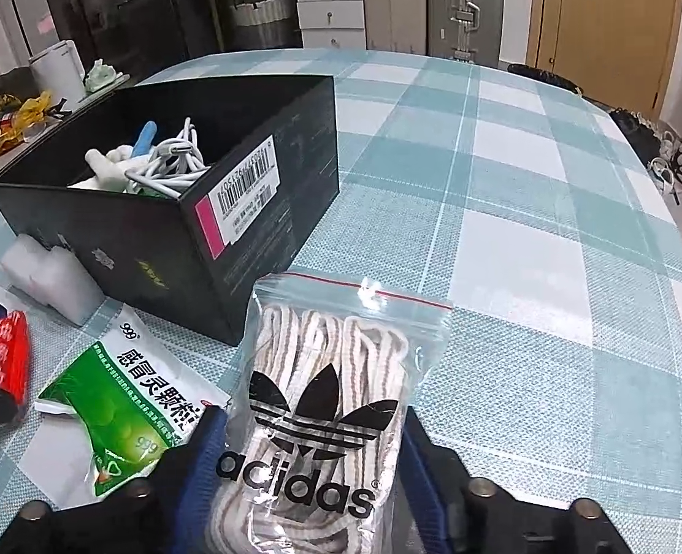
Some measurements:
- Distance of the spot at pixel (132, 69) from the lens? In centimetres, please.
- 205.6 centimetres from the camera.
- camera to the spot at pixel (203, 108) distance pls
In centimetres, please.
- Approximately 20.7 centimetres.
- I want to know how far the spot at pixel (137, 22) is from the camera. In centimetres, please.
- About 175.1 centimetres from the camera.
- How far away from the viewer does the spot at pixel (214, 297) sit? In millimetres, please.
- About 128 millimetres from the camera.
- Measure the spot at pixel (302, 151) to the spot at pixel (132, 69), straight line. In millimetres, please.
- It's about 2763 millimetres.
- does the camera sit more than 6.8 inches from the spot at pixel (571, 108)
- yes
